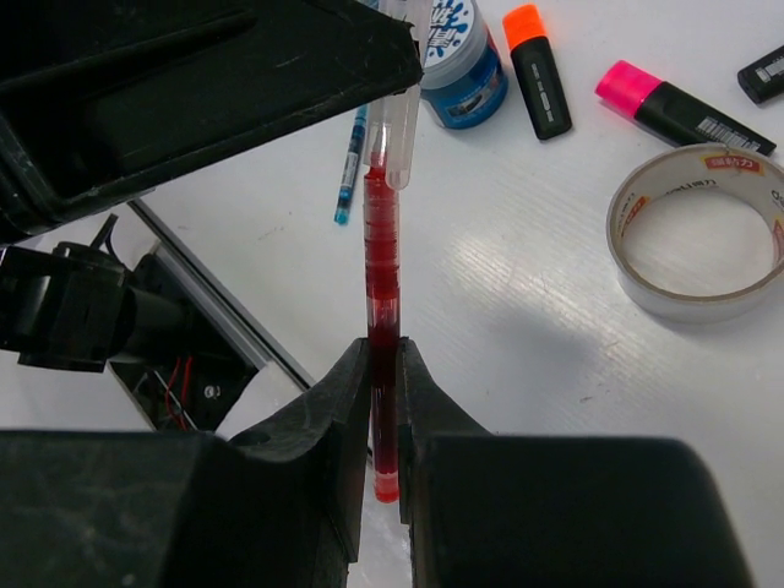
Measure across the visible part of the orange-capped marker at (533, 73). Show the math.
True size ≈ 2.6 cm
Endpoints: (518, 78), (555, 66)
Size in the image = √((555 − 518)² + (78 − 66)²) = 39 px
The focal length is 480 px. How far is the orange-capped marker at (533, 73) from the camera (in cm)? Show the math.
Distance = focal length × true size ÷ size in the image = 480 × 2.6 ÷ 39 = 32.0 cm
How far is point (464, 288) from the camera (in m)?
0.33
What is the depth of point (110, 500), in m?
0.03
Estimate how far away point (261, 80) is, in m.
0.10
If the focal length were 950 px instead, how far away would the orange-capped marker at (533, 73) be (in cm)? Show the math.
Distance = focal length × true size ÷ size in the image = 950 × 2.6 ÷ 39 = 63.3 cm
